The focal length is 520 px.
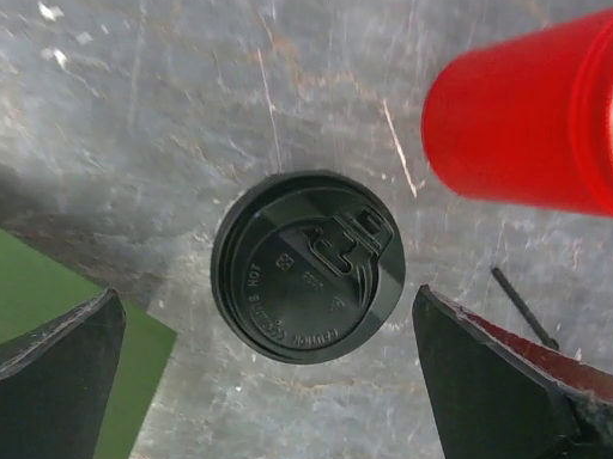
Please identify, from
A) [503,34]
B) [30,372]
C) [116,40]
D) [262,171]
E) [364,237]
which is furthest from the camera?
[503,34]

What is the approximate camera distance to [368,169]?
35.4 centimetres

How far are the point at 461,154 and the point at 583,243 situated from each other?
16.0 centimetres

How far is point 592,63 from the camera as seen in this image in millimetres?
230

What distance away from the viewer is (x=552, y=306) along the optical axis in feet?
1.360

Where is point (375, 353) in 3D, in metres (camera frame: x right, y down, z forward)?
(0.049, 0.090, 0.375)

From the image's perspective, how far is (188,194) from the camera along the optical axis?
32.2 cm

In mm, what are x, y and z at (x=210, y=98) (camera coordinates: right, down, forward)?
(-60, -81, 318)

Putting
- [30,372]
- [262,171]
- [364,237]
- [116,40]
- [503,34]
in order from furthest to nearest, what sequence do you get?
[503,34] > [262,171] > [116,40] > [364,237] > [30,372]

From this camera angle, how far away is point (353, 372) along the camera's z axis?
37.3 centimetres

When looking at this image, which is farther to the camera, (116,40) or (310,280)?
(116,40)

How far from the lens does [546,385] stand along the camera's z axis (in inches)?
3.25

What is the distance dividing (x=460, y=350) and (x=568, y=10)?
1.166ft

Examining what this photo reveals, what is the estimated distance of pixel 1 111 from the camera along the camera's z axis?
0.935ft

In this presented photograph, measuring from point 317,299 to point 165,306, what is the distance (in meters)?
0.139

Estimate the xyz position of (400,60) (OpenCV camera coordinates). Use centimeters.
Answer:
(6.1, -11.2, 35.0)

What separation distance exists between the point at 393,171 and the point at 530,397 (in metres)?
0.283

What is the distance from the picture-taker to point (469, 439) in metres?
0.110

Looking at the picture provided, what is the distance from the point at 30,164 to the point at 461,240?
291 mm

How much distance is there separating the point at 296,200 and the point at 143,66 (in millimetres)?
154

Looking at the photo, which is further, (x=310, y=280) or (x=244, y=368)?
(x=244, y=368)

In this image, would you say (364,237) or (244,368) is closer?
(364,237)

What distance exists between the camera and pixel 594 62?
0.748 ft
